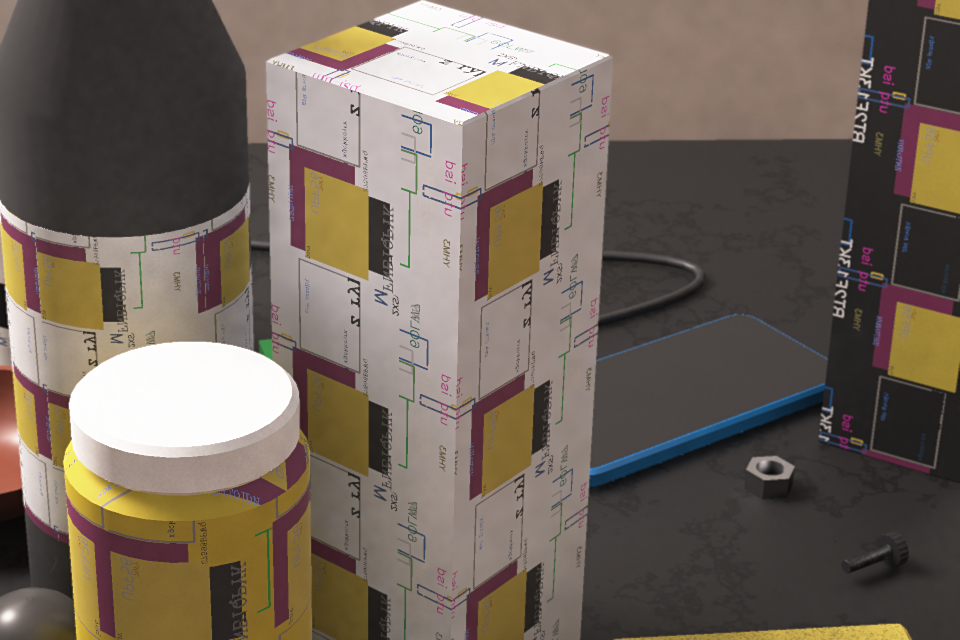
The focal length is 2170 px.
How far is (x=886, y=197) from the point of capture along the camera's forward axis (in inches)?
30.53

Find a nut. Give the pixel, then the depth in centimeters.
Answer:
(769,477), 79.2 centimeters

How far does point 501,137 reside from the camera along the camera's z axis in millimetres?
585

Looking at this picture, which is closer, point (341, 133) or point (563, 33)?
point (341, 133)

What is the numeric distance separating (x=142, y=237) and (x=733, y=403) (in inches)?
11.50

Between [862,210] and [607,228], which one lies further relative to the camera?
[607,228]

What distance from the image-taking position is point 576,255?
0.635 m

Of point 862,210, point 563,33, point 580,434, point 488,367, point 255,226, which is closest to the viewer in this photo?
point 488,367

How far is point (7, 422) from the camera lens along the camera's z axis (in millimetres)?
811

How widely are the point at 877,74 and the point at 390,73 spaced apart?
0.229 metres

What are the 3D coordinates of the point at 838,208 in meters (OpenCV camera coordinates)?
(0.170, -0.053, 1.026)

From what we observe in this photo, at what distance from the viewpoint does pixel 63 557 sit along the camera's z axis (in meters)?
0.689

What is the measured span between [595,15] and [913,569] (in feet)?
1.745

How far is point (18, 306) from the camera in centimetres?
65.8

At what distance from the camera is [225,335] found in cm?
66.5

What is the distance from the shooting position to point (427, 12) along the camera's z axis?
64.5 cm

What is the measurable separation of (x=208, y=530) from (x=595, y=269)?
0.482ft

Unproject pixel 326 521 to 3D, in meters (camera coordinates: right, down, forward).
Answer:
(-0.047, 0.062, 0.663)
